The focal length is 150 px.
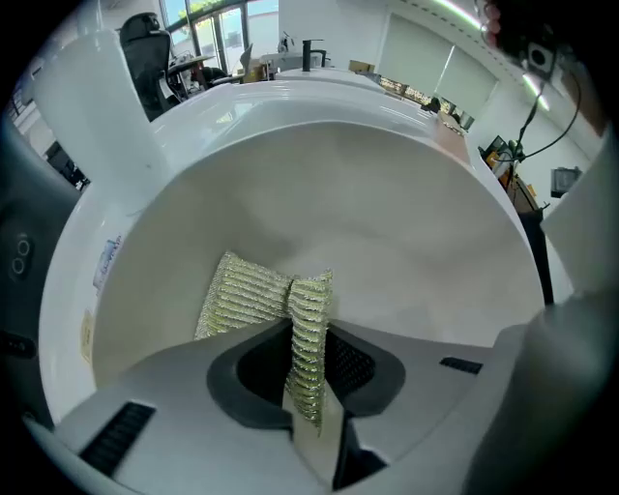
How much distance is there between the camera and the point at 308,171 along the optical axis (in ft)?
0.377

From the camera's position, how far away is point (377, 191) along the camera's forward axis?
119mm

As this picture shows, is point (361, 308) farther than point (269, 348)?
Yes

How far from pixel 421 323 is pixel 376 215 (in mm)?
114

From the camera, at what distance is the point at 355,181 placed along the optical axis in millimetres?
118

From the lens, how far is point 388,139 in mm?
95

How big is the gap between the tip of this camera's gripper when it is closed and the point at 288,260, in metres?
0.052

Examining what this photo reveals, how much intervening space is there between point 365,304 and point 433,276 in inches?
3.04

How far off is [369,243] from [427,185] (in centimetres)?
7.6

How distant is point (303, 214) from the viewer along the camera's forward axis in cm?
12.6

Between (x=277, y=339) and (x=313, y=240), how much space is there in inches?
3.36

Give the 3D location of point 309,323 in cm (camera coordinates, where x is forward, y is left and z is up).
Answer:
(9.0, -0.3, -5.0)

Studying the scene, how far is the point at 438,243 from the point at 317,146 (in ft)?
0.469

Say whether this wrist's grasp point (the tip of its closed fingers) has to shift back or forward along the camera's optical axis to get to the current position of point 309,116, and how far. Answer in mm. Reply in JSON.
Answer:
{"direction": "forward", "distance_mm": 40}

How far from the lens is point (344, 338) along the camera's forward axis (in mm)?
72

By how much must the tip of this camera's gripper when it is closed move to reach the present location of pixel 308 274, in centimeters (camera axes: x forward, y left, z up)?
(1.7, 0.6, 3.0)

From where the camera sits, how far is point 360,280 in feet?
0.407

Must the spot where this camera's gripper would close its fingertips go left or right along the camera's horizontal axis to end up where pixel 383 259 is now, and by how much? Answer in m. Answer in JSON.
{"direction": "right", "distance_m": 0.066}

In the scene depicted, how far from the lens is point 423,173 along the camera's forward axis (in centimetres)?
9.9

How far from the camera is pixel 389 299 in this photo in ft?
0.388

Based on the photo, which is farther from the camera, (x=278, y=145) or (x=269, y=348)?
(x=278, y=145)

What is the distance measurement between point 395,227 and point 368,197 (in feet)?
0.129

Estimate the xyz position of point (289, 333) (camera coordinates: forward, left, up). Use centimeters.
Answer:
(9.0, 1.1, -5.8)

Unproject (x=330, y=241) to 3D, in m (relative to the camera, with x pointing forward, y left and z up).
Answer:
(0.131, -0.022, 0.006)
